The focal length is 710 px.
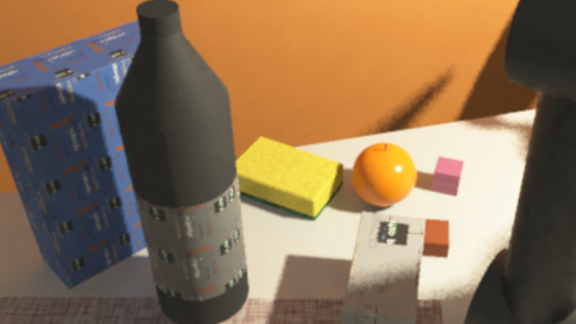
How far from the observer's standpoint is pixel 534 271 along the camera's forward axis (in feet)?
1.561

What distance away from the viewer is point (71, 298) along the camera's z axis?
2.377ft

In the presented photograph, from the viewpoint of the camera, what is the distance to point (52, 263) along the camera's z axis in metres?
0.739

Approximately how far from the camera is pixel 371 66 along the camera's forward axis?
1.122 m

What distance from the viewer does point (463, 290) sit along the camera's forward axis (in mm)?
706

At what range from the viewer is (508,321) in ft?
1.716
